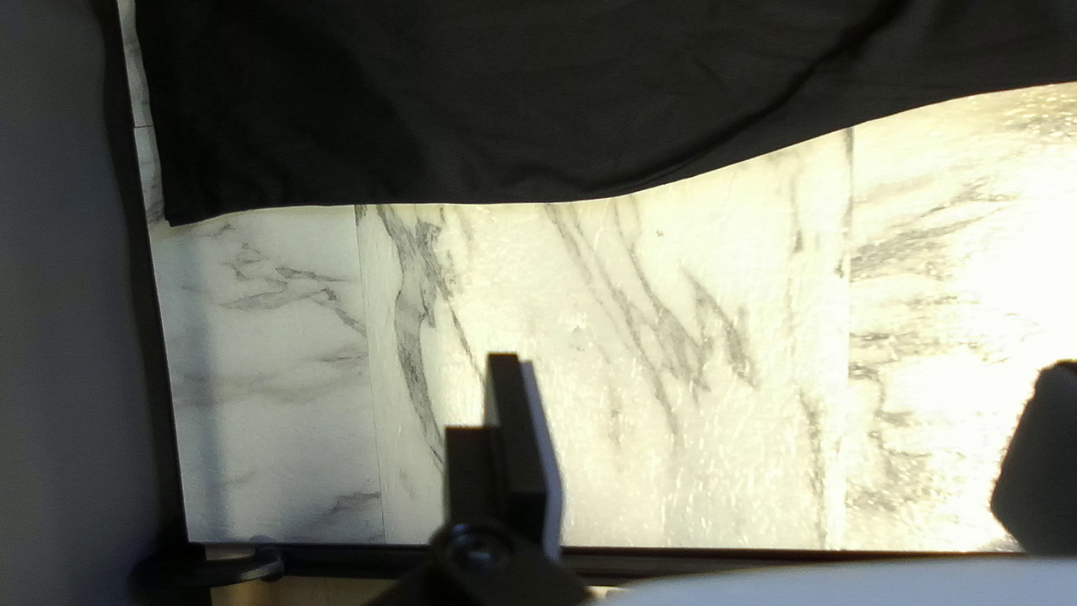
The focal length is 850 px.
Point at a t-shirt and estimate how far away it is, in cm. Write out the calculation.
Location: (600, 76)
Endpoints: (150, 86), (1035, 86)
Span in the image = 1035 - 150 = 885 px
Real span ≈ 53.9 cm
Distance = focal length × real span / span in the image = 850 × 53.9 / 885 = 51.8 cm
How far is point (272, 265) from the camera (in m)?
0.591
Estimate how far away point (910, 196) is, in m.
0.492
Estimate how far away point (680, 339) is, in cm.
53.9
